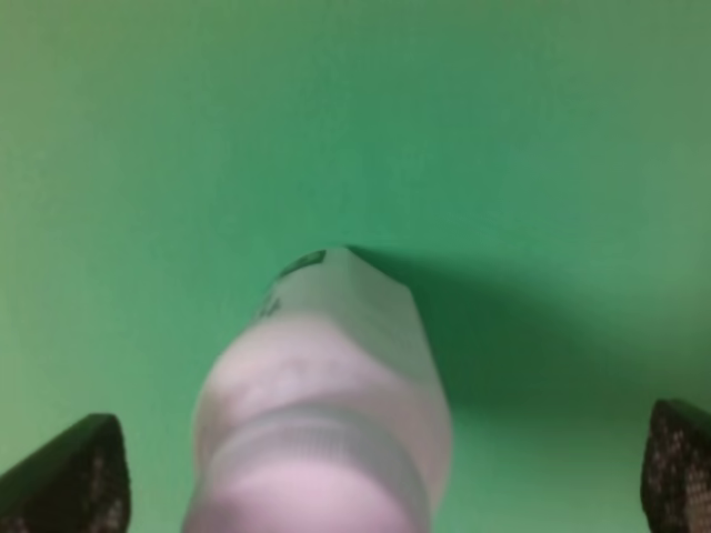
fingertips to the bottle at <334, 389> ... 1.2 cm
